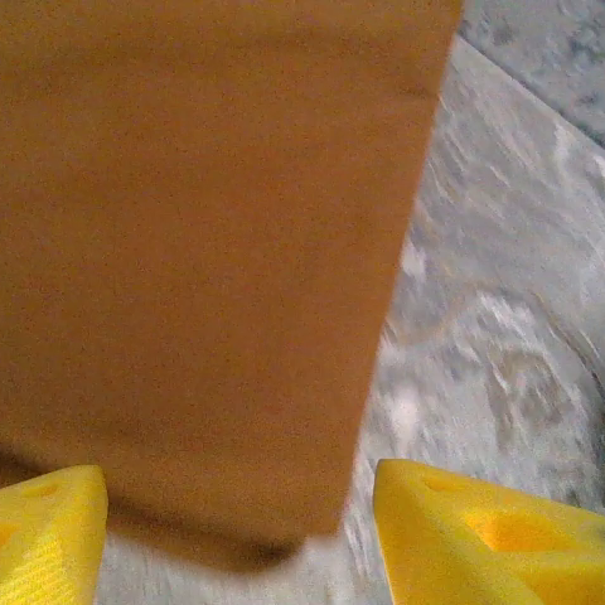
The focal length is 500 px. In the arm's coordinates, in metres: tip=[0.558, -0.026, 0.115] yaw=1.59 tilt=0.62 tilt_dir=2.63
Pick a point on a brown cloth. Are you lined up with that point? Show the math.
Brown cloth: at (115, 219)
Spot straight below the gripper: (181, 445)
Offset right in the picture ≈ -0.018 m
Offset up in the picture ≈ 0.061 m
Picture right, in the arm's axes = (cos(yaw), sin(yaw)) = (cos(1.59), sin(1.59)) = (-0.019, 1.000)
Picture up, in the arm's axes = (-sin(yaw), cos(yaw)) = (-1.000, -0.019)
Move = offset right × picture right + offset up × picture up = -0.018 × (-0.019, 1.000) + 0.061 × (-1.000, -0.019) = (-0.061, -0.019) m
Target = tip + move = (0.558, -0.026) + (-0.061, -0.019) = (0.497, -0.045) m
Distance to move = √((-0.061)² + (-0.019)²) = 0.064 m
Lined up (within 0.02 m)? 0.064 ≥ 0.02, so no
